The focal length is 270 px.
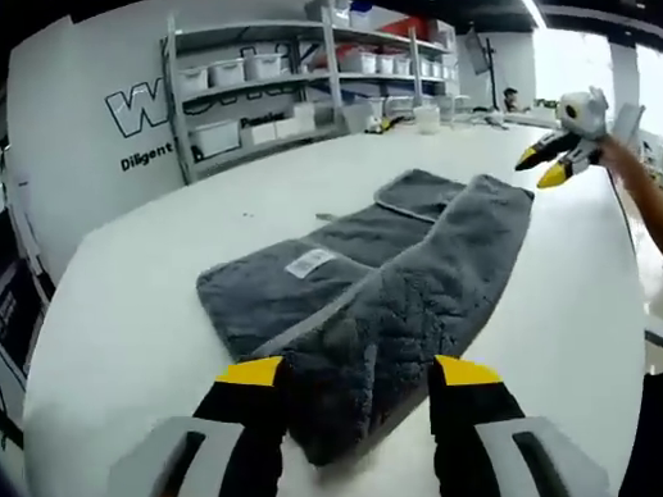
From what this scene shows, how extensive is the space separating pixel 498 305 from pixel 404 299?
10.0cm

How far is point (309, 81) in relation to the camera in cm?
276.2

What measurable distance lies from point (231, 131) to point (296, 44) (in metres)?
1.444

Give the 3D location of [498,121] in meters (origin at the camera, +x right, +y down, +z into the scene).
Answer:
(1.059, -0.828, 1.376)

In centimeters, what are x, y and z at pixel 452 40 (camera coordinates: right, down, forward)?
(221.6, -403.4, 372.2)

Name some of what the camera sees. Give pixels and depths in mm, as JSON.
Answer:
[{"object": "fluffy grey plush towel", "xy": [377, 287], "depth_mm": 176}, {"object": "round white table", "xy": [134, 319], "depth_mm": 259}, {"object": "small white care label", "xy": [309, 263], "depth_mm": 293}]

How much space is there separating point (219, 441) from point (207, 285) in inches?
9.58

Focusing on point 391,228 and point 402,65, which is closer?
point 391,228

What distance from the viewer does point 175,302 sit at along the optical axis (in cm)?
27.9

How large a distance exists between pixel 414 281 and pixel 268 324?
121mm

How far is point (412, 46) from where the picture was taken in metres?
2.840

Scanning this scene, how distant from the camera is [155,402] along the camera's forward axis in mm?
161

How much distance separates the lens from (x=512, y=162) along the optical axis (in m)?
0.580

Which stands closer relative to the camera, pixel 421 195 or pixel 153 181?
pixel 421 195

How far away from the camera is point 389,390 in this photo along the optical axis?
0.135 m

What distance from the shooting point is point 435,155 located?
69.2cm

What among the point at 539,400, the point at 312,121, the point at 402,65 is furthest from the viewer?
the point at 402,65

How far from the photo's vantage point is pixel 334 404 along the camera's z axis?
0.123m
